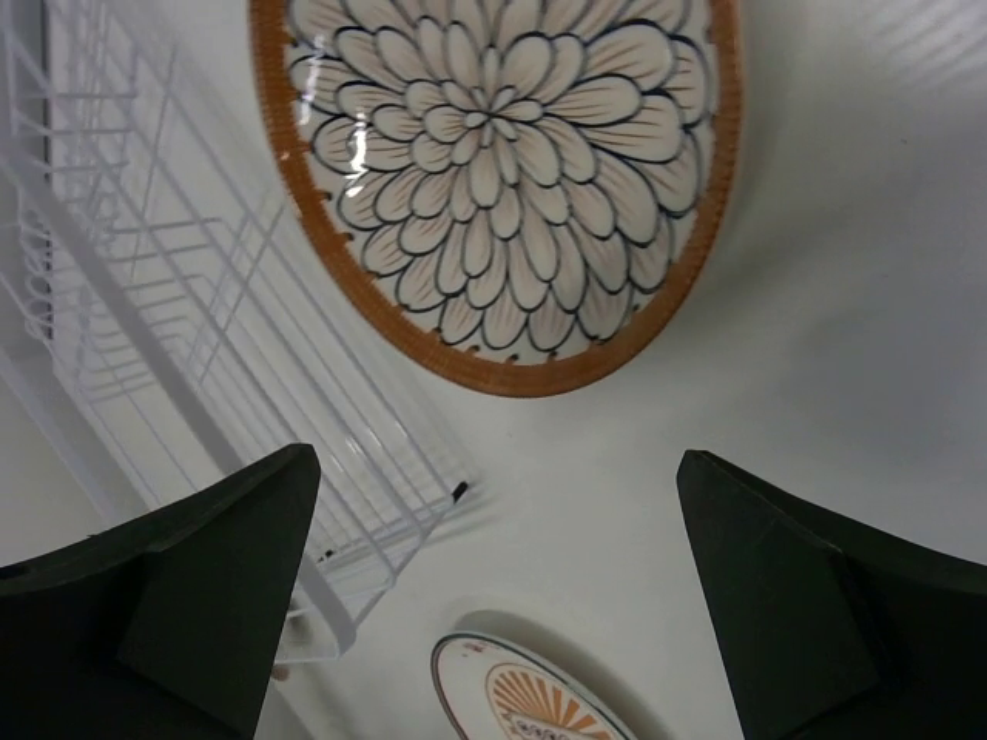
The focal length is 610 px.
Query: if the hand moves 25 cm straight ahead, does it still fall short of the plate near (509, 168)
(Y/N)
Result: N.
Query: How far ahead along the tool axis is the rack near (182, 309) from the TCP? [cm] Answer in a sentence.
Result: The along-axis distance from the fingertips to the rack near (182, 309) works out to 28.2 cm.
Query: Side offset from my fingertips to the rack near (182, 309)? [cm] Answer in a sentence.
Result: For the fingers to line up with the rack near (182, 309), the hand should shift 25.4 cm to the left.
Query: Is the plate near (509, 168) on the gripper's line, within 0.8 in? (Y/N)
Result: Y.
